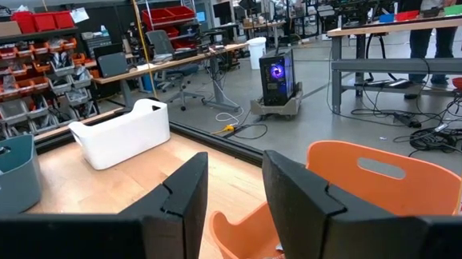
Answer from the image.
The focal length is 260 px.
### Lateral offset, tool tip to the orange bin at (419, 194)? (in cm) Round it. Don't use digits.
twenty centimetres to the right

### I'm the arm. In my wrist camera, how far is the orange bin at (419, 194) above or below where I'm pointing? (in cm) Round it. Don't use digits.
ten centimetres down

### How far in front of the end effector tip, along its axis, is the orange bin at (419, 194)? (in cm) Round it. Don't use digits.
eleven centimetres

